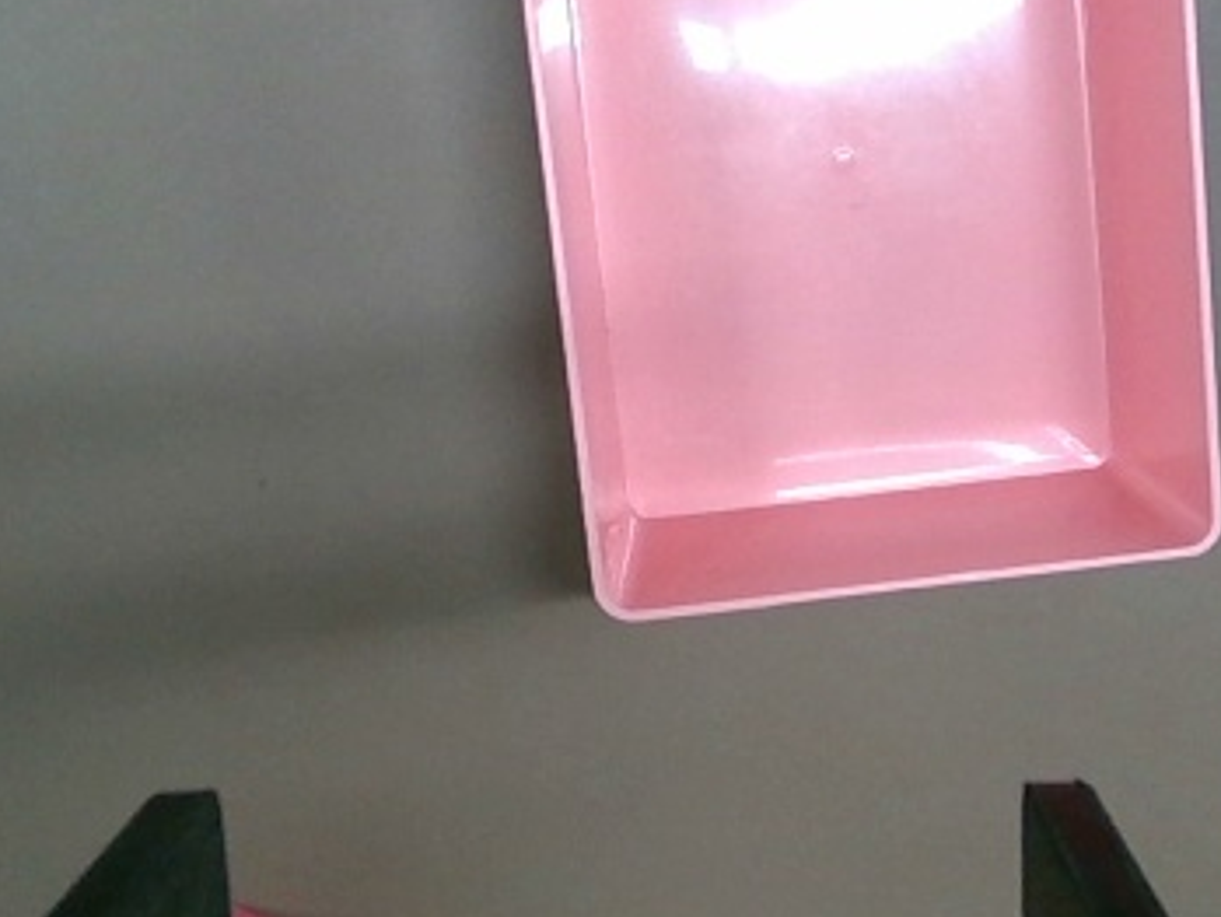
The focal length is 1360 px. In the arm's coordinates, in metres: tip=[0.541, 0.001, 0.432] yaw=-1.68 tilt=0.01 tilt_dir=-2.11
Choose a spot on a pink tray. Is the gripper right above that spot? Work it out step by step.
Pink tray: pixel (1166, 99)
Where the gripper would land: (670, 330)
Offset right in the image ≈ 0.192 m
Offset up in the image ≈ 0.094 m
Image right, in the arm's axes = (cos(yaw), sin(yaw)) = (cos(-1.68), sin(-1.68)) = (-0.109, -0.994)
Image up, in the arm's axes = (-sin(yaw), cos(yaw)) = (0.994, -0.109)
Move = offset right · image right + offset up · image up = 0.192 · (-0.109, -0.994) + 0.094 · (0.994, -0.109) = (0.073, -0.201) m
Target = tip + move = (0.541, 0.001) + (0.073, -0.201) = (0.614, -0.200) m
Length of the move = √(0.073² + (-0.201)²) = 0.214 m
Lined up (within 0.02 m)? 0.214 ≥ 0.02, so no
